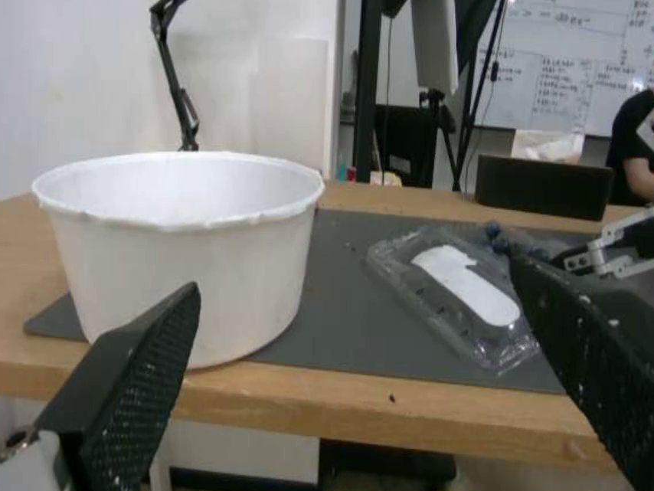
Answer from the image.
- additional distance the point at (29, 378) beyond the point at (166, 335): 17.1 cm
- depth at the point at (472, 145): 258.8 cm
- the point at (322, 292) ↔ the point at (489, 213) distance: 46.2 cm
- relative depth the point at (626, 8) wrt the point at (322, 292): 190.0 cm
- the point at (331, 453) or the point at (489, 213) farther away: the point at (331, 453)
